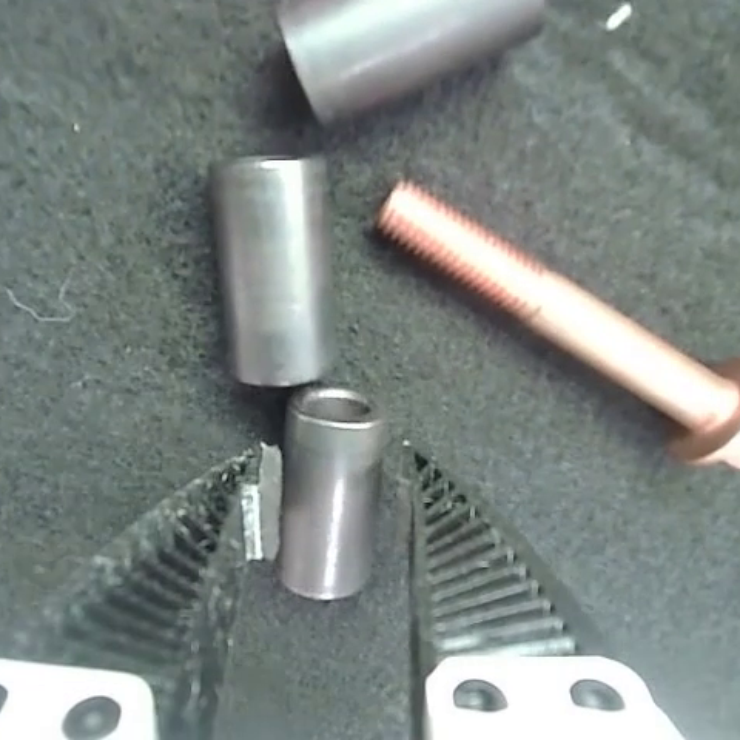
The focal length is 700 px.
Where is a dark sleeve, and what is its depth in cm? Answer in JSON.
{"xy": [329, 511], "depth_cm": 11.8}
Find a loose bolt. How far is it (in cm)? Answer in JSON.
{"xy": [572, 324], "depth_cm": 11.9}
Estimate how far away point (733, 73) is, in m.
0.115
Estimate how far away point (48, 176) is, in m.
0.121
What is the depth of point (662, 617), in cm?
14.7
